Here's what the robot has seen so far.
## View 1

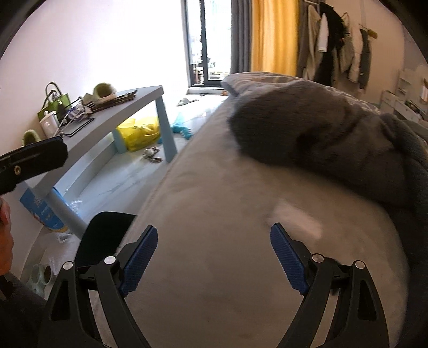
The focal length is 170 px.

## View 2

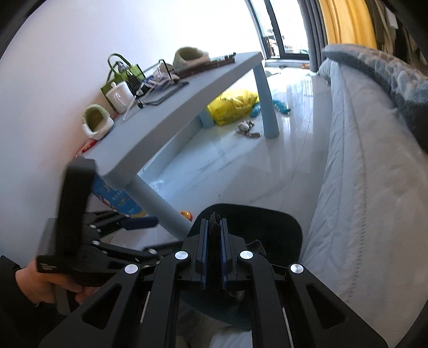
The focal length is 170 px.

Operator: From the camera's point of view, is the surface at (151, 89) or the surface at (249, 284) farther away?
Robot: the surface at (151, 89)
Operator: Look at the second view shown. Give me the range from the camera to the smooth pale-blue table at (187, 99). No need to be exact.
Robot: approx. 13 inches
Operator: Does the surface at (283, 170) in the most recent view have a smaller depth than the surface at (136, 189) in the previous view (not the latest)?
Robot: yes
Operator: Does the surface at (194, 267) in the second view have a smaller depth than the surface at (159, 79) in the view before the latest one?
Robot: yes
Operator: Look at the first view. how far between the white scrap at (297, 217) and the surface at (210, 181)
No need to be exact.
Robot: approx. 5 inches
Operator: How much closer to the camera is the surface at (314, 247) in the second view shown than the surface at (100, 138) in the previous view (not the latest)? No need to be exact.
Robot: 10 inches
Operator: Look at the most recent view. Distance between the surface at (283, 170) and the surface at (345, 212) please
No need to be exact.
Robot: approx. 22 inches
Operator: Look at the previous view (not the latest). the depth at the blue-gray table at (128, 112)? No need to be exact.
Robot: approx. 20 inches
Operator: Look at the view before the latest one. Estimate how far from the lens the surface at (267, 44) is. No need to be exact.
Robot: approx. 44 inches
